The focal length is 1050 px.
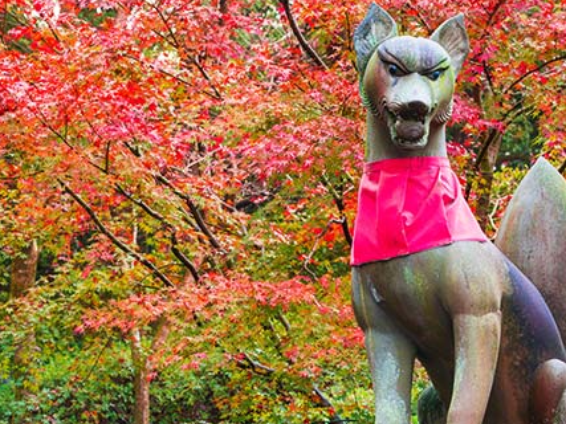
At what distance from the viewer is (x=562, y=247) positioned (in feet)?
13.2

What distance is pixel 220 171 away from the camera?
1028 centimetres

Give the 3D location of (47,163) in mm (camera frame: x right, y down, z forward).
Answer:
(-1875, -386, 8199)

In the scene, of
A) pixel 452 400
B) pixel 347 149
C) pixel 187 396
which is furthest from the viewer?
pixel 187 396

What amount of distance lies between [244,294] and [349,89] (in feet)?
5.58

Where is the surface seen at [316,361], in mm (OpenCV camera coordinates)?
(235, 1068, 7535)

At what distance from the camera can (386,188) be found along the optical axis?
3.64m

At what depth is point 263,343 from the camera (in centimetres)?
834

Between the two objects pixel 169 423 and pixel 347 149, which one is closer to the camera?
pixel 347 149

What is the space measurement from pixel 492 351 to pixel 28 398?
7817 mm

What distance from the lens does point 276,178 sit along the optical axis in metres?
8.49

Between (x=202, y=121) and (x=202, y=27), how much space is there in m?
1.11

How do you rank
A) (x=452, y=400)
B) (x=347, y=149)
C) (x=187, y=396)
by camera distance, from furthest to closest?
(x=187, y=396)
(x=347, y=149)
(x=452, y=400)

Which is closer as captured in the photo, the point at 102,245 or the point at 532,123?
the point at 102,245

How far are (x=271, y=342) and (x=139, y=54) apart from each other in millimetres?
3091

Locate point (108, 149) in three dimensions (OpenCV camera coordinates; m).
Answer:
(-1.37, -0.50, 8.15)

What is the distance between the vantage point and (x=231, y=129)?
326 inches

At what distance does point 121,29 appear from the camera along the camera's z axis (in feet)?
30.1

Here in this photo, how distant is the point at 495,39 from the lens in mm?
7216

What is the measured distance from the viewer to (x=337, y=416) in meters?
8.20

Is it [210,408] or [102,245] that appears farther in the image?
[210,408]

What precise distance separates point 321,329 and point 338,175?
1.16 meters

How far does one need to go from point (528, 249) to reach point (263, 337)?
448 cm
